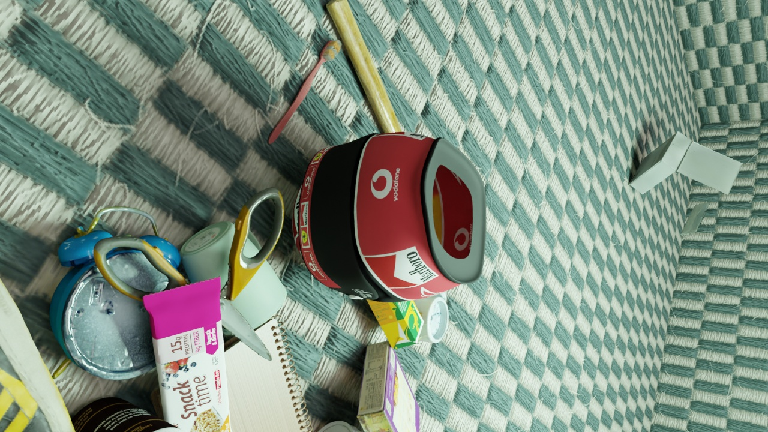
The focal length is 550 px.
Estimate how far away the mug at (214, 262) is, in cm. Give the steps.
Edge pixels: (189, 237), (282, 306)
True span ≈ 12.9 cm
Apparent span = √((282 − 189)² + (306 − 237)²) = 116 px
Distance = focal length × true span ÷ apparent span = 550 × 12.9 ÷ 116 = 61.2 cm
